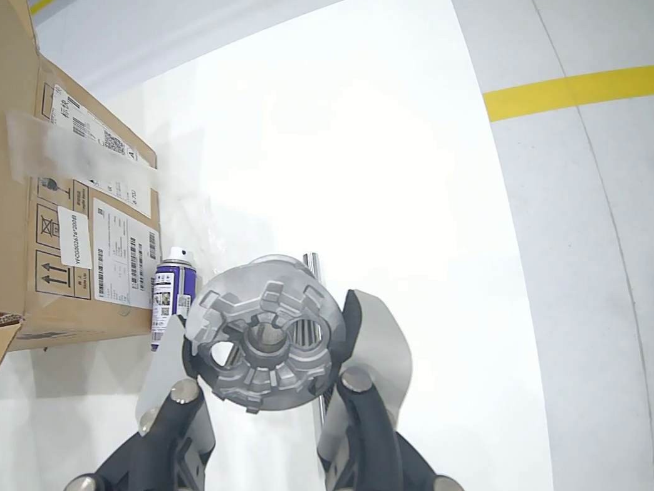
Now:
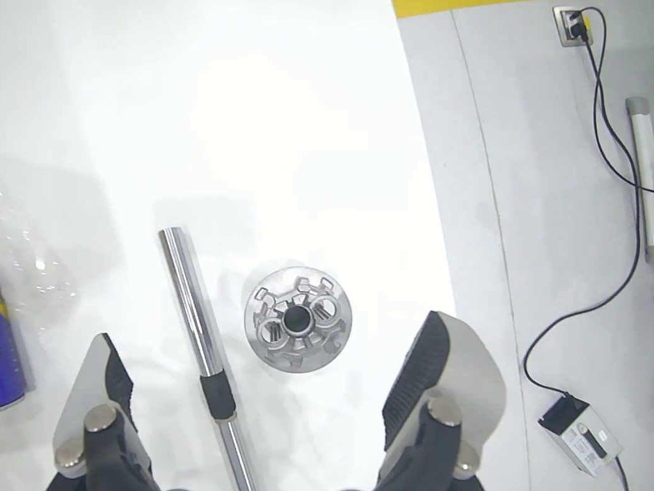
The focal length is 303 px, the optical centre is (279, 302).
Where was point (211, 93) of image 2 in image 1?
[348, 175]
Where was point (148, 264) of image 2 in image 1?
hidden
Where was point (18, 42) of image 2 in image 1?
[239, 141]
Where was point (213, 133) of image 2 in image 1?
[346, 199]
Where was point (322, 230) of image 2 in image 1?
[416, 269]
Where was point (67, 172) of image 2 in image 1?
[252, 216]
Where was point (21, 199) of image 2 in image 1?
[223, 229]
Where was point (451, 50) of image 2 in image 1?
[575, 139]
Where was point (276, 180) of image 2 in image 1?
[385, 231]
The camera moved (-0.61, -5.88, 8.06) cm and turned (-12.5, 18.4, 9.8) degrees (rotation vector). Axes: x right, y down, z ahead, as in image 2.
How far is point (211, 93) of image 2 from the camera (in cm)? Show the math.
Same point in image 1: (348, 175)
Lens distortion: too large to triangulate
Depth: about 19.6 cm
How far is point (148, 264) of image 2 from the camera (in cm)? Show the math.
Same point in image 1: hidden, so can't triangulate
Depth: about 21.5 cm
